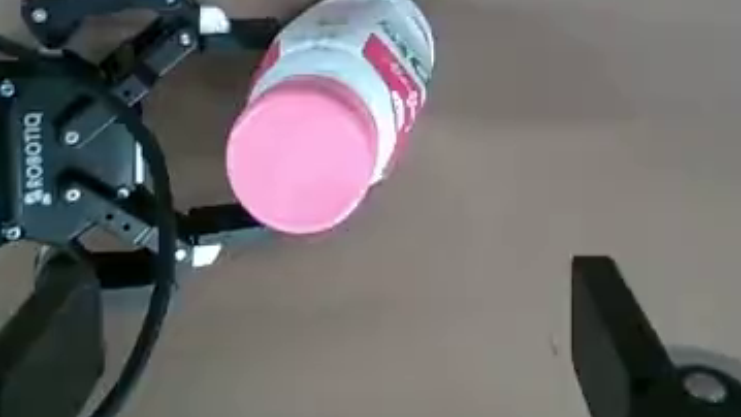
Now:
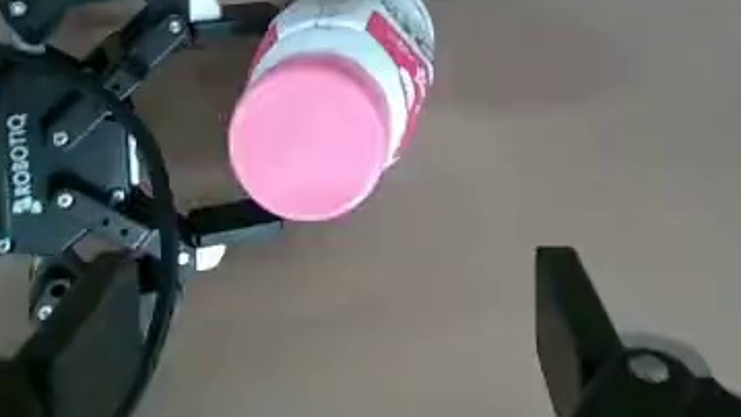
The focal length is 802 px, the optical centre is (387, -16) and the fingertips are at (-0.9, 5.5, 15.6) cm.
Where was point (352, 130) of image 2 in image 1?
[341, 149]
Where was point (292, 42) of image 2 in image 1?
[291, 62]
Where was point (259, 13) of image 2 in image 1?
[263, 29]
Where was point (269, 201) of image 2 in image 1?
[260, 212]
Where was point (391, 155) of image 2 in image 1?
[377, 174]
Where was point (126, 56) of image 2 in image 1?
[138, 64]
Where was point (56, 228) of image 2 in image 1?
[64, 219]
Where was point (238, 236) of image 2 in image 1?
[233, 237]
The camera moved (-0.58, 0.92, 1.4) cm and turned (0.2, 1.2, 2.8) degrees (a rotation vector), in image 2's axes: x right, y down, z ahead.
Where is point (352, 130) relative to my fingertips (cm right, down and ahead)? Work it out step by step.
Match in image 1: (341, 149)
Lens distortion: small
With the camera's turn undone = (341, 149) rotated by (-0.2, -1.2, -2.8) degrees = (332, 155)
Parallax in y = 155 − 130 = 25 px
Pixels from centre = 155 − (-16) = 171 px
Depth = (focal length × move down − pixels from centre × move ahead) / parallax = (802 × 0.92 − 171 × 1.4) / 25 = (737.84 − 239.4) / 25 = 498.44 / 25 = 19.9 cm
Right of the camera = (x − centre x) × depth / focal length = (352 − 387) × 19.9 / 802 = -0.9 cm
Down from the camera = (y − centre y) × depth / focal length = (130 − (-16)) × 19.9 / 802 = 3.6 cm
Offset = (right, down, depth) − fingertips = (-0.9, 3.6, 19.9) − (-0.9, 5.5, 15.6) = (0.0, -1.9, 4.3) cm
Between the fingers? no
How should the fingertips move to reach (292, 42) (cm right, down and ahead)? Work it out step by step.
Match in image 1: (291, 62)
Lens distortion: small
With the camera's turn undone = (291, 62) rotated by (-0.2, -1.2, -2.8) degrees = (278, 70)
Parallax in y = 70 − 42 = 28 px
Pixels from centre = 70 − (-16) = 86 px
Depth = (focal length × move down − pixels from centre × move ahead) / parallax = (802 × 0.92 − 86 × 1.4) / 28 = (737.84 − 120.4) / 28 = 617.44 / 28 = 22.1 cm
Right of the camera = (x − centre x) × depth / focal length = (292 − 387) × 22.1 / 802 = -2.6 cm
Down from the camera = (y − centre y) × depth / focal length = (42 − (-16)) × 22.1 / 802 = 1.6 cm
Offset = (right, down, depth) − fingertips = (-2.6, 1.6, 22.1) − (-0.9, 5.5, 15.6) = (-1.7, -3.9, 6.5) cm
Between the fingers? no
